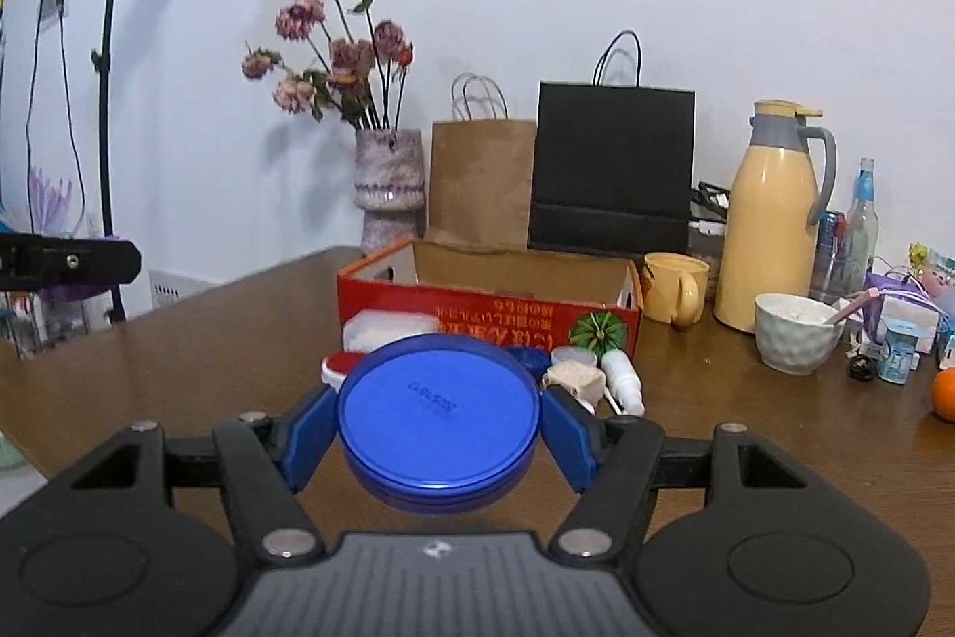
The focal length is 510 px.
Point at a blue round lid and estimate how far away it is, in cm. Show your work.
Position in the image: (439, 414)
Edge pixels: (337, 423), (539, 423)
Span in pixels = 539 - 337 = 202 px
Actual span ≈ 5.3 cm
Depth = focal length × actual span / span in pixels = 510 × 5.3 / 202 = 13.4 cm
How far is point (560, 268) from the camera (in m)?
0.697
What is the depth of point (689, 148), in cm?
67.4
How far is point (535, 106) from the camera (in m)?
0.863
